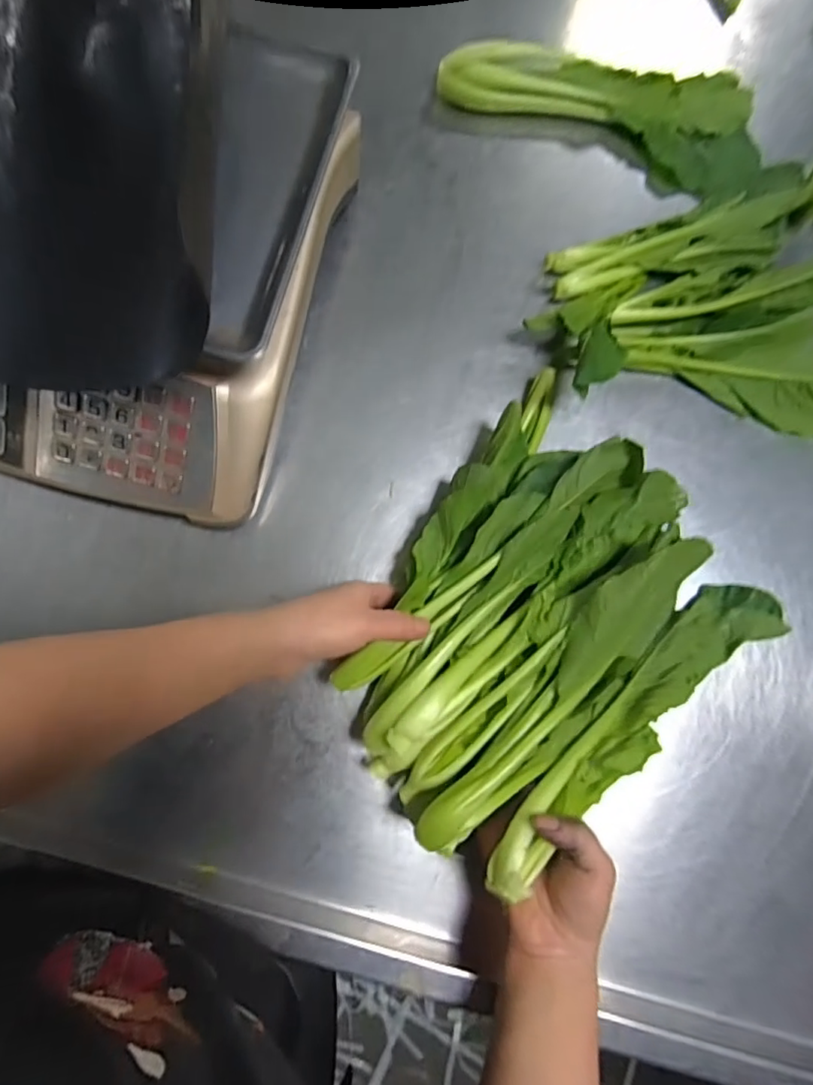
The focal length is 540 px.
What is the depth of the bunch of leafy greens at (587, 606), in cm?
39.0
